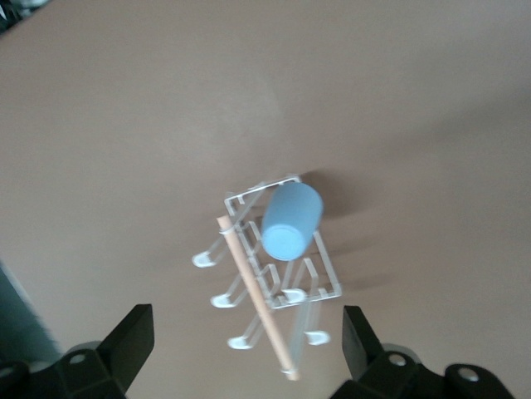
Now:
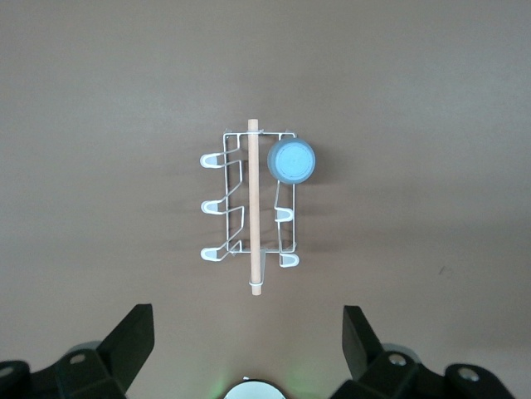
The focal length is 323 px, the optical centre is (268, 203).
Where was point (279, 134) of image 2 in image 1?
[279, 183]
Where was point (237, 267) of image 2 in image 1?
[289, 318]
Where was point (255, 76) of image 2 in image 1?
[235, 130]
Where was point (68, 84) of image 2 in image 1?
[84, 196]
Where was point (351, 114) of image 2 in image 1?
[353, 133]
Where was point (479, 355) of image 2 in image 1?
out of view
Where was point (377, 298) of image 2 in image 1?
[456, 321]
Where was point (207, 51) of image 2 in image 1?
[181, 124]
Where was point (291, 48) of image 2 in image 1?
[260, 87]
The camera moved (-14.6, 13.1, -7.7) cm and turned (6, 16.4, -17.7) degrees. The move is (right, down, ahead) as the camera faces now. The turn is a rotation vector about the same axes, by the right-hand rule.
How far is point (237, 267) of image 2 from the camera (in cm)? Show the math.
Same point in image 1: (289, 318)
Lens distortion: small
Without the rotation = (289, 318) rotated by (-6, -16.4, 17.7) degrees = (150, 349)
Parallax in x = 150 - 237 = -87 px
Pixels from centre = 150 - 268 = -118 px
Depth = (focal length × move right - pixels from centre × move ahead) / parallax = (323 × (-14.6) - (-118) × (-7.7)) / (-87) = (-4715.8 - 908.6) / (-87) = -5624.4 / (-87) = 64.6 cm
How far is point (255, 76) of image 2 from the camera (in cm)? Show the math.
Same point in image 1: (235, 130)
Lens distortion: small
Without the rotation = (235, 130) rotated by (-6, -16.4, 17.7) degrees = (160, 140)
Parallax in x = 160 - 255 = -95 px
Pixels from centre = 160 - 268 = -108 px
Depth = (focal length × move right - pixels from centre × move ahead) / parallax = (323 × (-14.6) - (-108) × (-7.7)) / (-95) = (-4715.8 - 831.6) / (-95) = -5547.4 / (-95) = 58.4 cm
